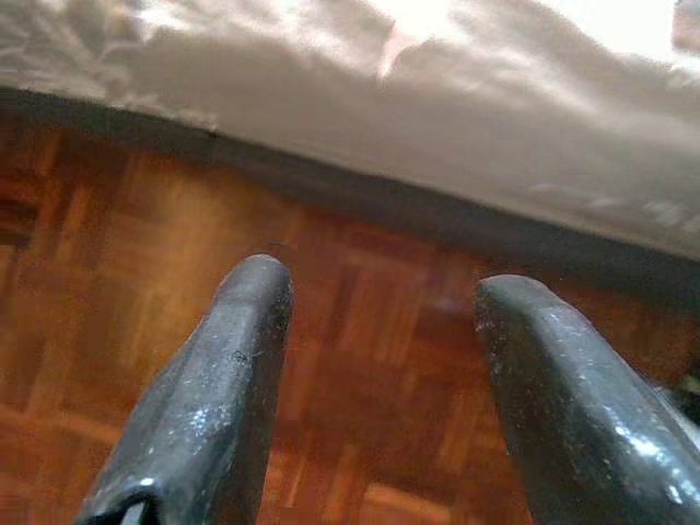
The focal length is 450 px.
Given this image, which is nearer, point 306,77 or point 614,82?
point 614,82

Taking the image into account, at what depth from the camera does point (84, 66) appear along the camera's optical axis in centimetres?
32.2

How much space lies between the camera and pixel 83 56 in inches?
12.30

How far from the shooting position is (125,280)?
812mm

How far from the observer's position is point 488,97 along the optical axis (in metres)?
0.26

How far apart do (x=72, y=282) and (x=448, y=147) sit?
2.640 feet

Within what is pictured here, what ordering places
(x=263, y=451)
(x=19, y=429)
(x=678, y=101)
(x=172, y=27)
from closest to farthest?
(x=263, y=451) → (x=678, y=101) → (x=172, y=27) → (x=19, y=429)

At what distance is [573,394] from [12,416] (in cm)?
105.7

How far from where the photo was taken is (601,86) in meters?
0.24

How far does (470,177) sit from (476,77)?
7.8cm

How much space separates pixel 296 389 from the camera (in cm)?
72.5

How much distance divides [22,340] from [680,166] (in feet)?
3.35

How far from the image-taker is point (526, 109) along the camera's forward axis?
261 mm

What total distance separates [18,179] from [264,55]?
82.4cm

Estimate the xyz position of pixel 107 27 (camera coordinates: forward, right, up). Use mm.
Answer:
(291, -165, 156)

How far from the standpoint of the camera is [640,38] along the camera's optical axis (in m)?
0.23

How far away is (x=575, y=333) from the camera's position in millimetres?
68

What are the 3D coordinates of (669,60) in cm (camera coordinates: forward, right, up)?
(23.5, 17.0, 10.8)

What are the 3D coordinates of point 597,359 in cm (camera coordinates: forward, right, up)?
(6.3, 3.5, -1.4)

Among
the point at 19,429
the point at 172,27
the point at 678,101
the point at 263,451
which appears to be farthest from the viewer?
the point at 19,429

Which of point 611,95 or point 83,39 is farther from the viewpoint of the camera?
point 83,39

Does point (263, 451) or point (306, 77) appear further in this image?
point (306, 77)
